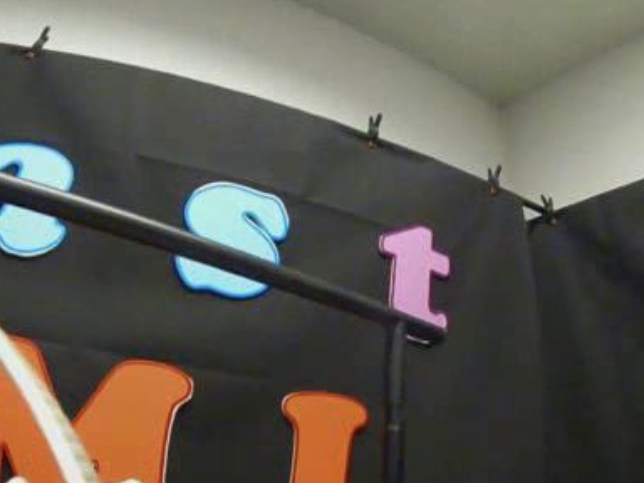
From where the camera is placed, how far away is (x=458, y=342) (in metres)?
1.19

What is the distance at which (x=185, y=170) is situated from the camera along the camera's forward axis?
106.3 cm

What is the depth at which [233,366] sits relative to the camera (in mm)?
939

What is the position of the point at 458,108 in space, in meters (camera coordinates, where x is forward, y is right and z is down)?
(2.740, 0.707, -0.834)

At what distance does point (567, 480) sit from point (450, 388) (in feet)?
1.30

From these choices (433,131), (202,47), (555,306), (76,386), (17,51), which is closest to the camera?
(76,386)

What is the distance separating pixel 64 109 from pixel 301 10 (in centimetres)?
168.9

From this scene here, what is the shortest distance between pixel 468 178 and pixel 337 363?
75.2 centimetres

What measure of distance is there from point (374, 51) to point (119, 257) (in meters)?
2.06

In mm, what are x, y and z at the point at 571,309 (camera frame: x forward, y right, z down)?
(1298, 656, 176)

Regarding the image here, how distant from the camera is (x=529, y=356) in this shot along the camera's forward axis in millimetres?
1278

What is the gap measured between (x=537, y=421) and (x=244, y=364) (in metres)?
0.77

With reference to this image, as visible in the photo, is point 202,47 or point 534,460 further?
point 202,47

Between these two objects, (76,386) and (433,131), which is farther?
(433,131)

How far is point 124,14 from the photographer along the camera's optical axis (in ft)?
5.81

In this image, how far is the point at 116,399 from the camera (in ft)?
2.67

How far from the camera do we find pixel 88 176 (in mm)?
961

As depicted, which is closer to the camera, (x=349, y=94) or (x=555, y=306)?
(x=555, y=306)

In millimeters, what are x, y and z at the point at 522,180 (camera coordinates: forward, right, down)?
(2370, 914, -357)

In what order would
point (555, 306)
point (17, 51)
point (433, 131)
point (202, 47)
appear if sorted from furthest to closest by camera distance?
point (433, 131)
point (202, 47)
point (555, 306)
point (17, 51)

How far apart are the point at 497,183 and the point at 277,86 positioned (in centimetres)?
106.6

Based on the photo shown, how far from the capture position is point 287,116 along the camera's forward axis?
49.70 inches

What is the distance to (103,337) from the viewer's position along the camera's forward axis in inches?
33.48
